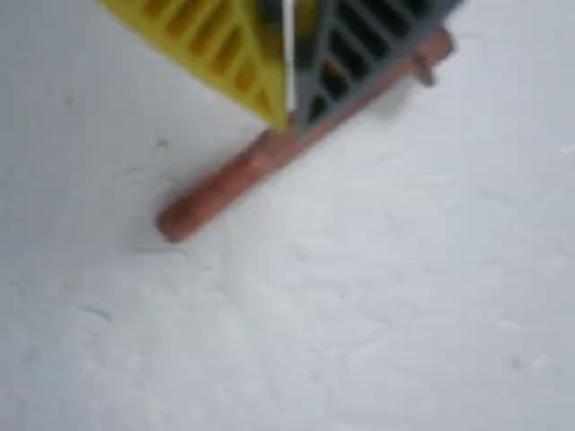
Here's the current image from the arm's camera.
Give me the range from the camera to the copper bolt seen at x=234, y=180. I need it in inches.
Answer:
approximately 7.9 inches
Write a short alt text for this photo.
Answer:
Gripper above a reddish-brown rod on a white surface
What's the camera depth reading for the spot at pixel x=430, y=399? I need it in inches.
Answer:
approximately 6.9 inches
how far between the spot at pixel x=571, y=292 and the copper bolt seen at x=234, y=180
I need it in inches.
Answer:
approximately 6.2 inches
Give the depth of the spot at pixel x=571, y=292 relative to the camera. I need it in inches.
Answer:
approximately 6.8 inches
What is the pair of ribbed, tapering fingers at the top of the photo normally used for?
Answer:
Gripping and picking up objects
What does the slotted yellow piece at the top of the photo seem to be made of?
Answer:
Plastic or rubber
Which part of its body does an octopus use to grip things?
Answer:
An octopus grips things with the suckers on its arms.
